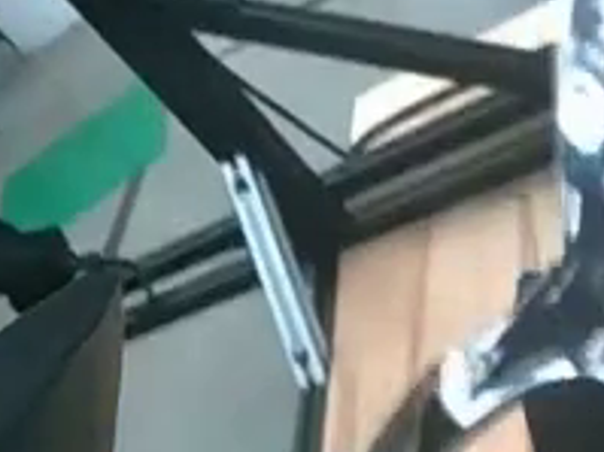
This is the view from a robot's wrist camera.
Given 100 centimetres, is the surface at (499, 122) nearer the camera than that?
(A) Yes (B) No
(A)
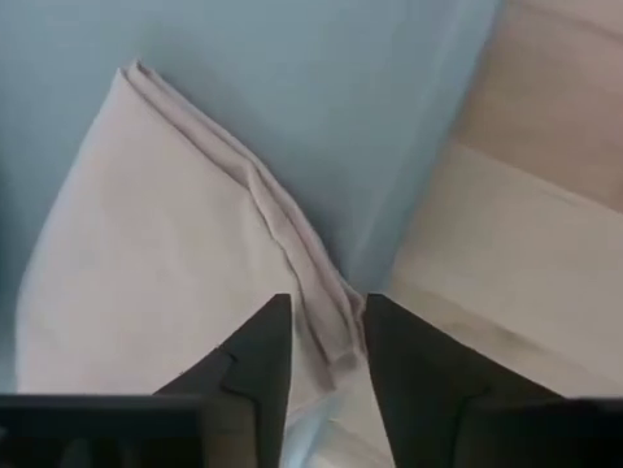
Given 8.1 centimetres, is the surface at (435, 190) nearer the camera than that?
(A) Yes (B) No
(B)
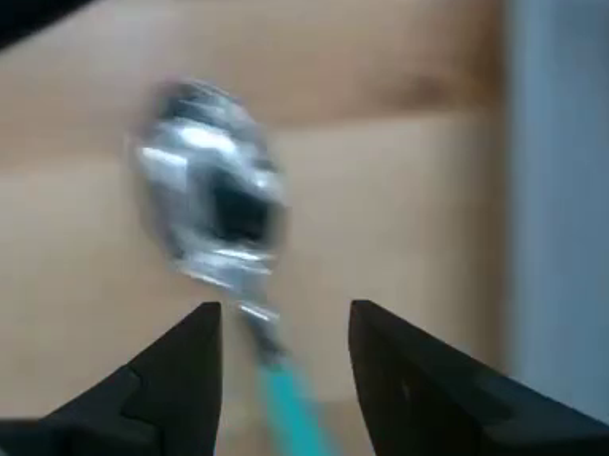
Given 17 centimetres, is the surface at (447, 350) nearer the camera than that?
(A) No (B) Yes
(B)
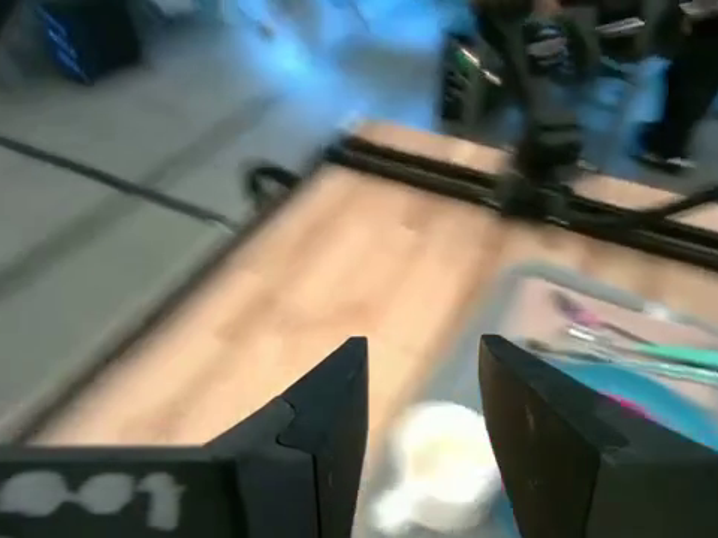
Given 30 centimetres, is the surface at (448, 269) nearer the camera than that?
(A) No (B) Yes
(A)
